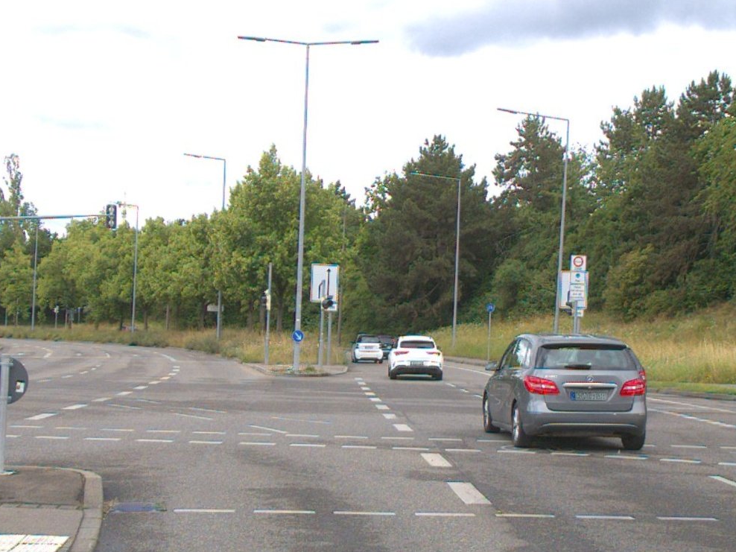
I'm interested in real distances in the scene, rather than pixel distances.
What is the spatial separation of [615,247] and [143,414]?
201 feet

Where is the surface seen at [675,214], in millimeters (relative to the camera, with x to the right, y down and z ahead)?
(18291, -3460, 71916)

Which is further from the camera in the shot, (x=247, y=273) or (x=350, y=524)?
(x=247, y=273)

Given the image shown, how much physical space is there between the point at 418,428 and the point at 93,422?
206 inches

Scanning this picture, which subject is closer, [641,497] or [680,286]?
[641,497]

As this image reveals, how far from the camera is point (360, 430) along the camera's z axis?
61.6ft

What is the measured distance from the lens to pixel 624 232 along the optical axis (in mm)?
76396

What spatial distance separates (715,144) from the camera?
2668 inches

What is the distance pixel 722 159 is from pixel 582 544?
57.9 m

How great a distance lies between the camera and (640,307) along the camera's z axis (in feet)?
236

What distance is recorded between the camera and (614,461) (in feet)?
48.1

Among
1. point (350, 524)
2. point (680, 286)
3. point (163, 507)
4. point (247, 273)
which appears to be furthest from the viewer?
point (680, 286)

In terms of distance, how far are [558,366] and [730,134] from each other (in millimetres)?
48119

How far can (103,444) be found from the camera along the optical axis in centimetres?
1555

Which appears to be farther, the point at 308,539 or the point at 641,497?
the point at 641,497

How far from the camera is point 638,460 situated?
15.0 metres

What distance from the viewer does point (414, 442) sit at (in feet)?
55.1

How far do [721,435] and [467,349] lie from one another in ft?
186

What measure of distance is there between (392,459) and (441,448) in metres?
1.78

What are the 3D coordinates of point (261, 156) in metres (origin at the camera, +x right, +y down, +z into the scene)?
(-5.53, -5.94, 63.05)

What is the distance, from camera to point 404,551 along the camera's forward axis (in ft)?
27.4

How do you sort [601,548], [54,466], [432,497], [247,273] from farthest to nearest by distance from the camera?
[247,273] > [54,466] > [432,497] > [601,548]

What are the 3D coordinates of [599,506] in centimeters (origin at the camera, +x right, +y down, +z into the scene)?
(209, 199, 1085)
